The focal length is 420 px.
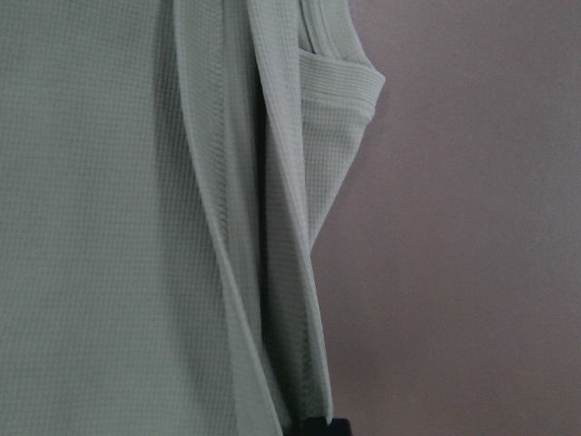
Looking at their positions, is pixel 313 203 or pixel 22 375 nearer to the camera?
pixel 22 375

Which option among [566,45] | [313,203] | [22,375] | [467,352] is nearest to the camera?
[22,375]

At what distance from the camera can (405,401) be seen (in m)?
0.214

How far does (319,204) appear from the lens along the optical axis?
0.200 metres

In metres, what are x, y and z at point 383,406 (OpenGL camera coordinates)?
(0.046, -0.095, -0.210)

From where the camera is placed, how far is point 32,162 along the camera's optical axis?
165 millimetres

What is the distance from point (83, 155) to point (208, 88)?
0.058 m

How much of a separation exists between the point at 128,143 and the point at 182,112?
26 millimetres

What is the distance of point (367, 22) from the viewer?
21.7cm

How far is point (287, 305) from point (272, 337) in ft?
0.050

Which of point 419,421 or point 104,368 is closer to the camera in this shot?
point 104,368

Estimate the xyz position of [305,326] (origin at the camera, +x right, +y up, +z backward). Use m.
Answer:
(0.005, -0.042, -0.161)

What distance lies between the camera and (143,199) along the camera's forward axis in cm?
17.5

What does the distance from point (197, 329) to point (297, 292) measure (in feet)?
0.151

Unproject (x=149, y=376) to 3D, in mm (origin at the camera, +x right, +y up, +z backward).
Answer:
(-57, -64, -168)

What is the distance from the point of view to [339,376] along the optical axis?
0.203m

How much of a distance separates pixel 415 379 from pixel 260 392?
10.0 centimetres

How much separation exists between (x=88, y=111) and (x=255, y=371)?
0.123 metres

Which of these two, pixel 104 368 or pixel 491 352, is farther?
pixel 491 352

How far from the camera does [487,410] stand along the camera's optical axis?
0.230m

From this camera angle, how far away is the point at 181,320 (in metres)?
0.173

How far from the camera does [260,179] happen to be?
17.3cm

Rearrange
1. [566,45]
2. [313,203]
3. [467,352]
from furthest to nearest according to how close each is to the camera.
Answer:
[566,45], [467,352], [313,203]
